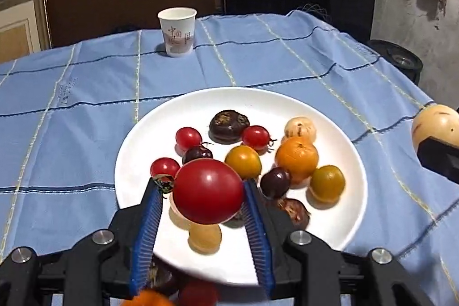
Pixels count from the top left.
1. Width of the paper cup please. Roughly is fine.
About 60 mm across.
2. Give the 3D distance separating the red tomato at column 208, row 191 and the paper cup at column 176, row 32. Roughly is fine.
423 mm
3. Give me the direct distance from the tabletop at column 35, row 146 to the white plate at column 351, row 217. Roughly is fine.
Close to 390 mm.
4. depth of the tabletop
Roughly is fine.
332 mm, roughly.
